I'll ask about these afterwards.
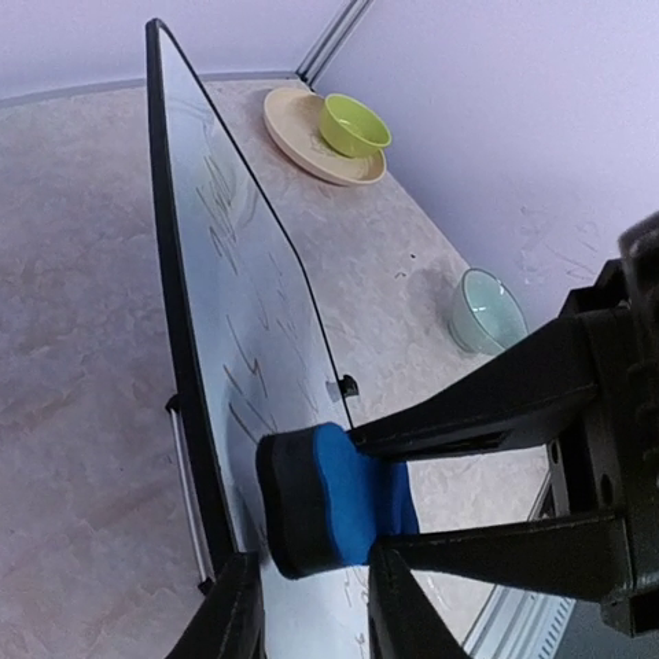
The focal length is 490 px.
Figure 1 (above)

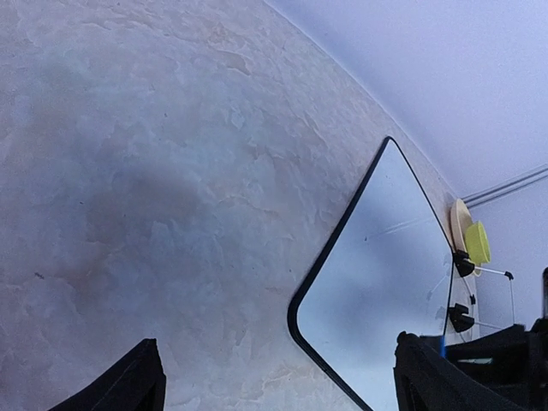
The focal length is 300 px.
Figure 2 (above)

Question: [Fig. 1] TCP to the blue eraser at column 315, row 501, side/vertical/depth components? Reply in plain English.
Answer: 0mm right, 5mm up and 16mm forward, gripper frame.

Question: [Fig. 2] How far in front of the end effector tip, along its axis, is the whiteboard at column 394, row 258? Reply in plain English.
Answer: Roughly 241mm ahead of the tips.

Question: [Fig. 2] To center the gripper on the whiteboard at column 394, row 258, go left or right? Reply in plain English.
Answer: Going by the photo, right.

